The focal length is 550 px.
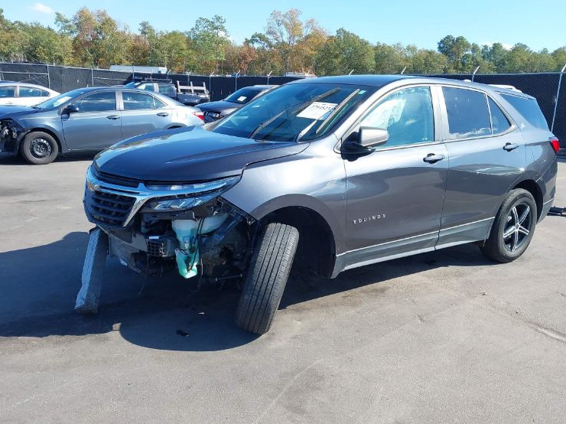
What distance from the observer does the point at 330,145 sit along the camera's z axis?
432cm

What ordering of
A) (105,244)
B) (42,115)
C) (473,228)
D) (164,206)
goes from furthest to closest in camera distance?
(42,115)
(473,228)
(105,244)
(164,206)

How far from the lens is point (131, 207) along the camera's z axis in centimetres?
385

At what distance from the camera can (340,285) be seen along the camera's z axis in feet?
17.2

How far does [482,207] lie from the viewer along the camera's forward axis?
17.9 feet

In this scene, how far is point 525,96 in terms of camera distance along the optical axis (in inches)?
252

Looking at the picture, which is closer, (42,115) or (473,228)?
(473,228)

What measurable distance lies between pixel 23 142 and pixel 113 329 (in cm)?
870

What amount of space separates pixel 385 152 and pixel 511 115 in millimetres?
2104

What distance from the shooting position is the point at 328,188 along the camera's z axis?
4.19m

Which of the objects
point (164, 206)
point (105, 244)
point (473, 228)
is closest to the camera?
point (164, 206)

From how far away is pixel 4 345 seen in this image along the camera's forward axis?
3.86m

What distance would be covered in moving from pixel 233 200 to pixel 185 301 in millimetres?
1361

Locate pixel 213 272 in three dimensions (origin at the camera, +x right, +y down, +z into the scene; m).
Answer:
(-0.53, 0.45, 4.15)

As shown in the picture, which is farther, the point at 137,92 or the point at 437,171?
the point at 137,92

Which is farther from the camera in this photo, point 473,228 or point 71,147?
point 71,147

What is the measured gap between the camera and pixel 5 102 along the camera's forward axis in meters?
17.2

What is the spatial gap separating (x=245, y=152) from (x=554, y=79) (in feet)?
53.0

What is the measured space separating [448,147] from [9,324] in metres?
3.98

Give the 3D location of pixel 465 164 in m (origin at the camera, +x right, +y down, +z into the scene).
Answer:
(1.71, -0.45, 5.17)

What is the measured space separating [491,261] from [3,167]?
956 centimetres

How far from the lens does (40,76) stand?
30730 millimetres

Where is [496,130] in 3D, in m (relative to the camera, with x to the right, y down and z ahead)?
(2.20, -0.84, 5.68)
